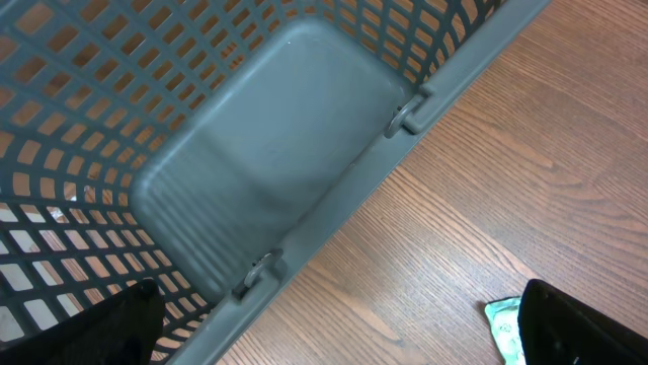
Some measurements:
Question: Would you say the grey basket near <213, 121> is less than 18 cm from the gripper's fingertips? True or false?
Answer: False

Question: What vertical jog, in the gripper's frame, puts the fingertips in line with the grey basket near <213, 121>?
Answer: 4.8 cm down

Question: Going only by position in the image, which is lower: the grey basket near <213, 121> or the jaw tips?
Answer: The jaw tips

